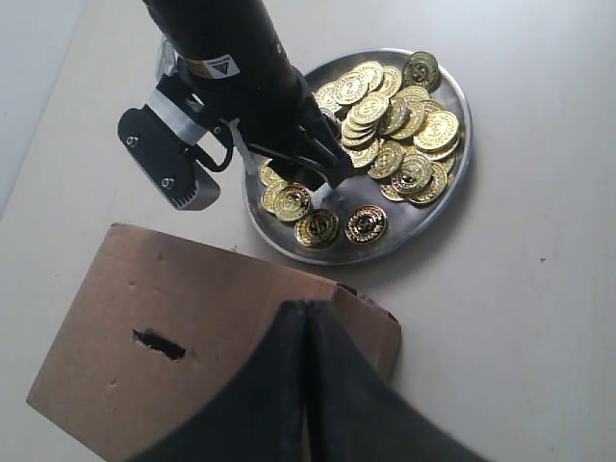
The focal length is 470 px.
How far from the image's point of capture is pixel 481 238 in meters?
0.328

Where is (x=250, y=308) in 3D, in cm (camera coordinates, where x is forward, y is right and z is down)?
(26.5, -3.1, 5.5)

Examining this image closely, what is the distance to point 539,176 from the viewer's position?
32.8cm

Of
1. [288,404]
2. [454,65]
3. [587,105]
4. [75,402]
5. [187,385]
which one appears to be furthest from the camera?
[454,65]

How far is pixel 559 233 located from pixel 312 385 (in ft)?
0.891

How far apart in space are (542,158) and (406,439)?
12.39 inches

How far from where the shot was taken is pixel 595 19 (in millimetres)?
354

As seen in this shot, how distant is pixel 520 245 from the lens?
0.316 m

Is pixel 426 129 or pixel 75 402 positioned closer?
pixel 75 402

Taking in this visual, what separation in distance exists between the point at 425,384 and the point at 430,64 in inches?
9.58

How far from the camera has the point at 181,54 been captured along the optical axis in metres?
0.248

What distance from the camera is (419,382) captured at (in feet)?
1.020

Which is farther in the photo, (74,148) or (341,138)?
(74,148)

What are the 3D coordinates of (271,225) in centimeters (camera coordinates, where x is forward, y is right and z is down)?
(40.6, -2.9, 1.4)

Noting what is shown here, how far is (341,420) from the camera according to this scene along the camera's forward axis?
6.8cm

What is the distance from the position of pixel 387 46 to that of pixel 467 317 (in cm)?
25.4

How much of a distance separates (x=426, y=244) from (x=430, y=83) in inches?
5.32

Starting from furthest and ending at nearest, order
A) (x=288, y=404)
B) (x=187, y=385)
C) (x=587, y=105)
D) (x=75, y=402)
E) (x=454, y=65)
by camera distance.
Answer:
(x=454, y=65)
(x=587, y=105)
(x=75, y=402)
(x=187, y=385)
(x=288, y=404)

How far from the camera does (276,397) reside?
74 mm

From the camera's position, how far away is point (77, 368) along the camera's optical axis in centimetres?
30.5

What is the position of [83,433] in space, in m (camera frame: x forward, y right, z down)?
(0.282, -0.131, 0.132)

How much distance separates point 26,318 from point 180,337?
327 mm

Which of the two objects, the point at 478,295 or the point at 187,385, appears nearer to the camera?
the point at 187,385
